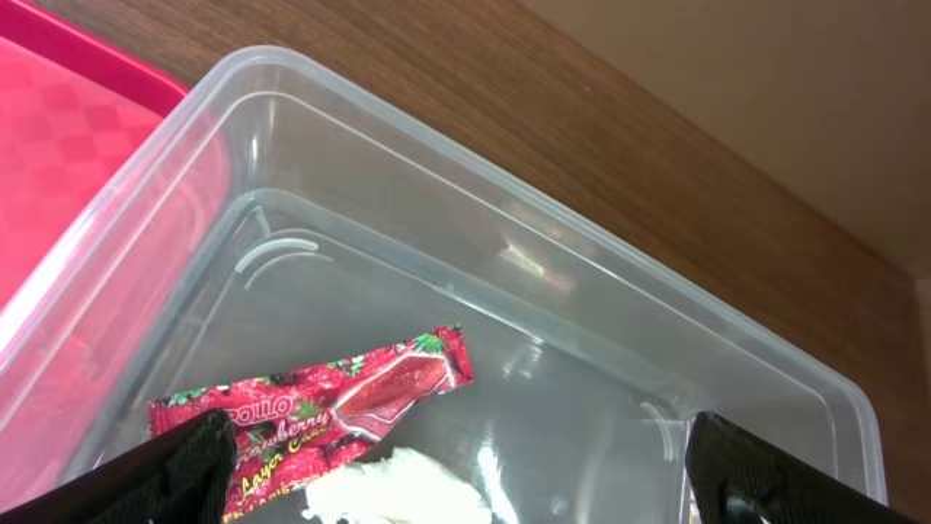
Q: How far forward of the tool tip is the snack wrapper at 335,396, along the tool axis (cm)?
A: ~8.2 centimetres.
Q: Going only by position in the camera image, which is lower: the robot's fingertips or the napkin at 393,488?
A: The napkin at 393,488.
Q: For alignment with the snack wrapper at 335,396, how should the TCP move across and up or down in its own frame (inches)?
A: 2.1 inches to the left and 2.4 inches down.
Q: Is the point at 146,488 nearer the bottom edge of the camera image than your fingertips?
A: Yes.
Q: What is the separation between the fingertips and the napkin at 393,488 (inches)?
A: ~4.6 inches.
